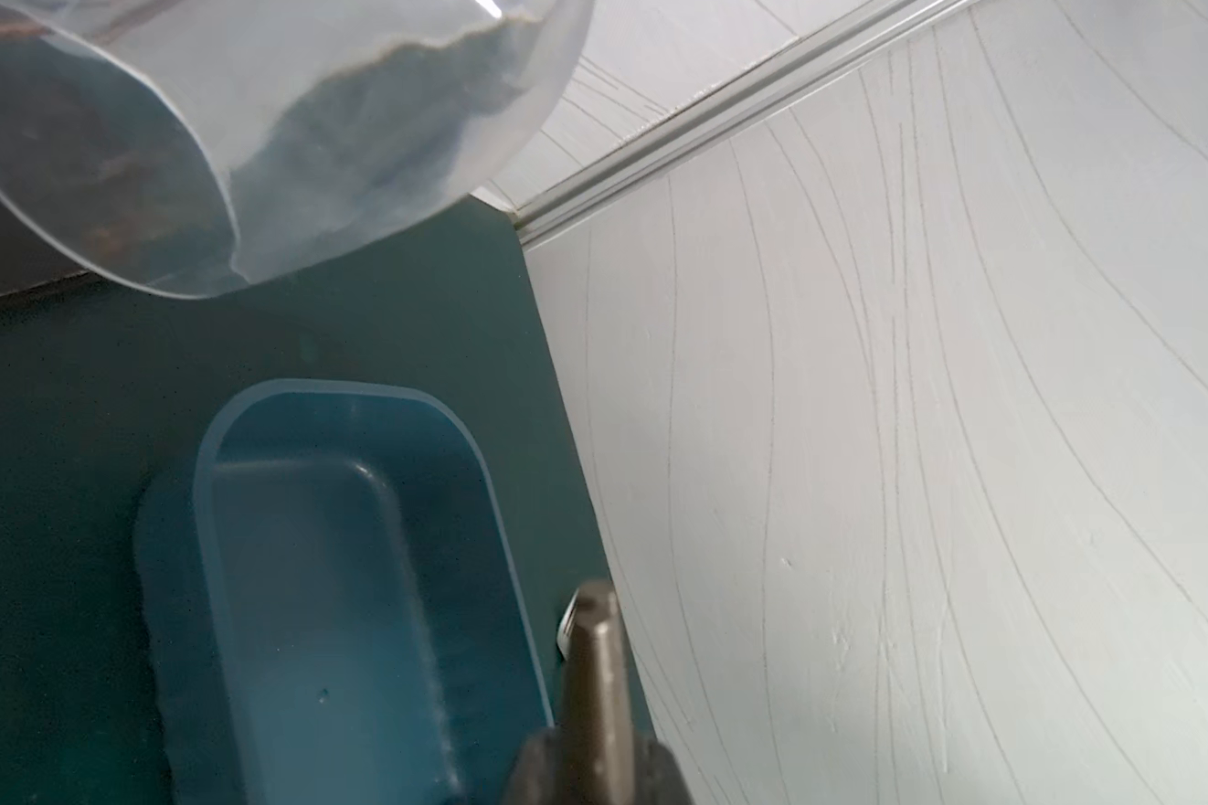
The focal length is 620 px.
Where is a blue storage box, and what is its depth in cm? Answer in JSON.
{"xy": [342, 648], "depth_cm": 29.8}
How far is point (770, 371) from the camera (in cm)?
57.5
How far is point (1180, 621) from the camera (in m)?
0.450
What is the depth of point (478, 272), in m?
0.543
